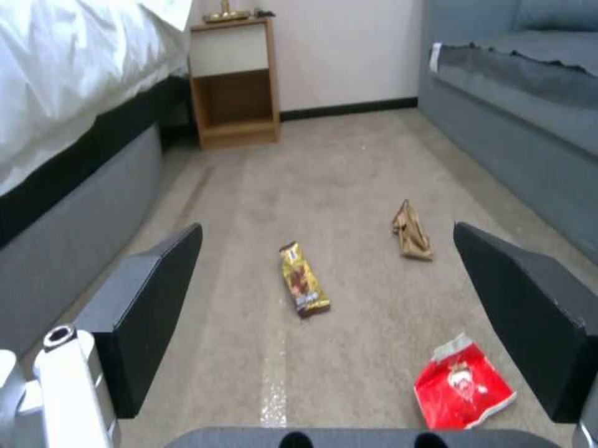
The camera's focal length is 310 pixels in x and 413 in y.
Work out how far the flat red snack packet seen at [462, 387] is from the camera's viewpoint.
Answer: It's about 0.454 meters away.
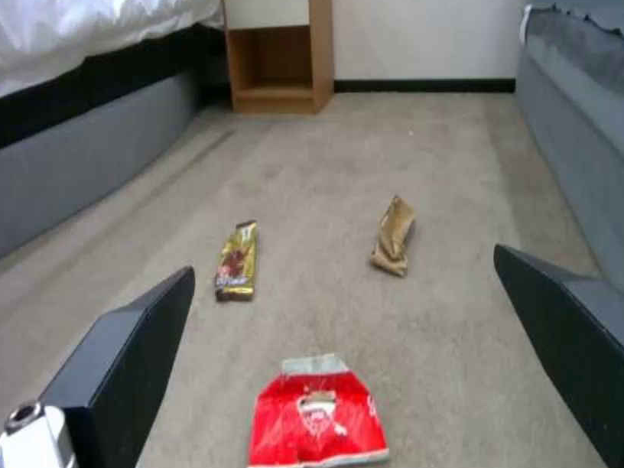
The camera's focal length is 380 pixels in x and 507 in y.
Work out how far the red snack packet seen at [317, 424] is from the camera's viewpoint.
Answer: It's about 0.448 meters away.
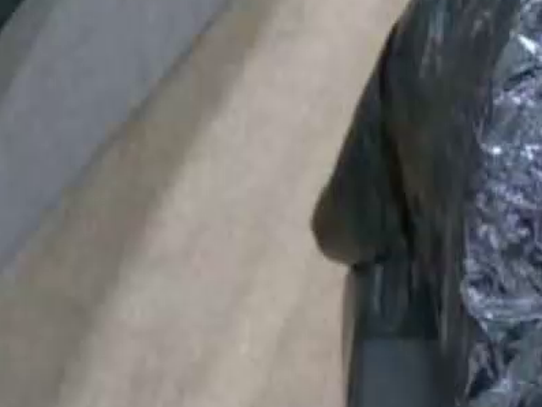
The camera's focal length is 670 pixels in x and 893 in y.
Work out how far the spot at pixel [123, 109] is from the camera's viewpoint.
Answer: It's about 0.686 meters away.
